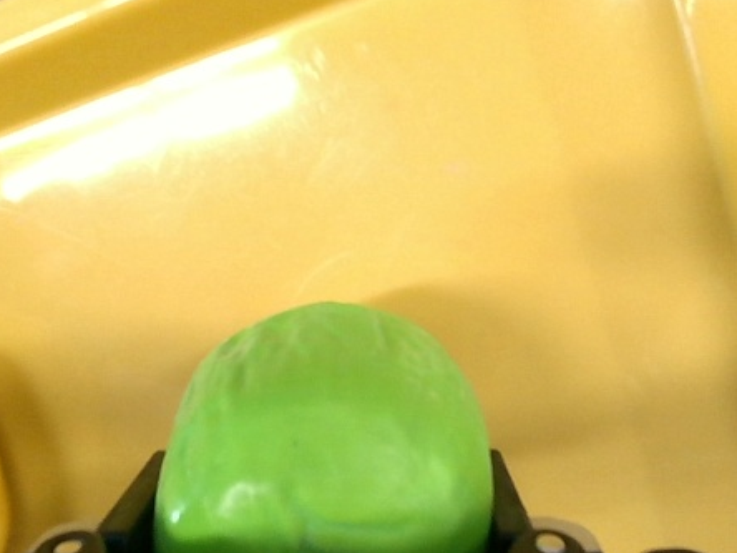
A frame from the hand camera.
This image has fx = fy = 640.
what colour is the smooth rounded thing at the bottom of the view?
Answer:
it's bright green.
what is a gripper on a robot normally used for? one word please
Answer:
grasping
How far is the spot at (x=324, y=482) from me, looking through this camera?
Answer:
106 mm.
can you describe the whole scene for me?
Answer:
a shiny, rounded green object sits at the bottom of the view, with black gripper parts on either side of it. behind it is a smooth yellow surface with a raised edge, like a tray or bin. a bright reflection shows in the upper left.
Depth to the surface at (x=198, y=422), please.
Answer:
116 mm.
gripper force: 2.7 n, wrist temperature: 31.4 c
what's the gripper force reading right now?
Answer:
2.7 n
